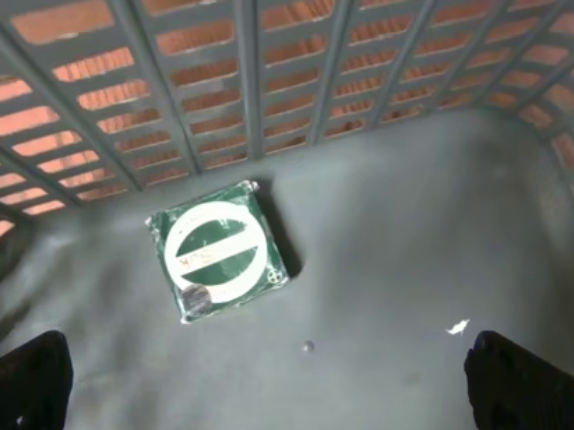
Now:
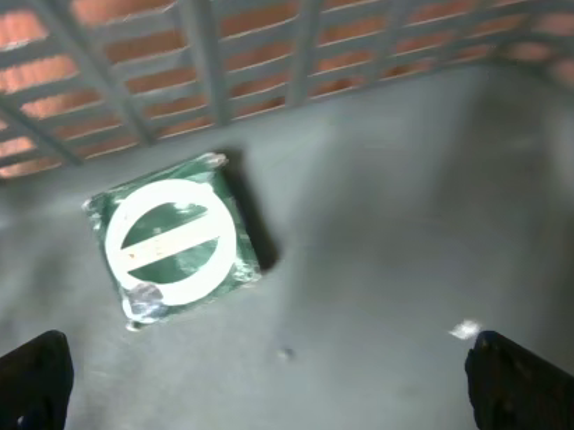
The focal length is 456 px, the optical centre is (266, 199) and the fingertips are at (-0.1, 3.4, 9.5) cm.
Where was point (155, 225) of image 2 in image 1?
[203, 238]
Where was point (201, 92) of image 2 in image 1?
[243, 132]
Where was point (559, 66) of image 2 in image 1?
[528, 109]
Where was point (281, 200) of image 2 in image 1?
[303, 219]
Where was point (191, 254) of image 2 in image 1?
[233, 261]
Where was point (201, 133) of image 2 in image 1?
[239, 165]
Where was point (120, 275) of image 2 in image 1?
[176, 278]
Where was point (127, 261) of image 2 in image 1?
[181, 267]
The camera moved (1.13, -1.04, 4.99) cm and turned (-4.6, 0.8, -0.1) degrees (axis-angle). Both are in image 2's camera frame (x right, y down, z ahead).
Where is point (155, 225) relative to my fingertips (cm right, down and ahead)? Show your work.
Match in image 1: (203, 238)
Lens distortion: small
With the camera's turn undone = (203, 238) rotated by (4.6, -0.8, 0.1) degrees = (197, 201)
Disparity in x = 197 - 155 = 42 px
Pixels from centre = 197 - 266 = -69 px
Depth = (focal length * move right - pixels from centre * move ahead) / disparity = (456 * 1.13 - (-69) * 4.99) / 42 = (515.28 - (-344.31)) / 42 = 859.59 / 42 = 20.5 cm
Right of the camera = (x - centre x) * depth / focal length = (155 - 266) * 20.5 / 456 = -5.0 cm
Down from the camera = (y - centre y) * depth / focal length = (225 - 199) * 20.5 / 456 = 1.2 cm
Offset = (right, down, depth) - fingertips = (-5.0, 1.2, 20.5) - (-0.1, 3.4, 9.5) = (-4.9, -2.2, 11.0) cm
Between the fingers? no
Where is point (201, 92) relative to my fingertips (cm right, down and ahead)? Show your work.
Match in image 1: (243, 132)
Lens distortion: small
With the camera's turn undone = (243, 132) rotated by (4.6, -0.8, 0.1) degrees = (236, 94)
Disparity in x = 236 - 201 = 35 px
Pixels from centre = 236 - 266 = -30 px
Depth = (focal length * move right - pixels from centre * move ahead) / disparity = (456 * 1.13 - (-30) * 4.99) / 35 = (515.28 - (-149.7)) / 35 = 664.98 / 35 = 19.0 cm
Right of the camera = (x - centre x) * depth / focal length = (201 - 266) * 19.0 / 456 = -2.7 cm
Down from the camera = (y - centre y) * depth / focal length = (92 - 199) * 19.0 / 456 = -4.5 cm
Offset = (right, down, depth) - fingertips = (-2.7, -4.5, 19.0) - (-0.1, 3.4, 9.5) = (-2.6, -7.9, 9.5) cm
Between the fingers? no
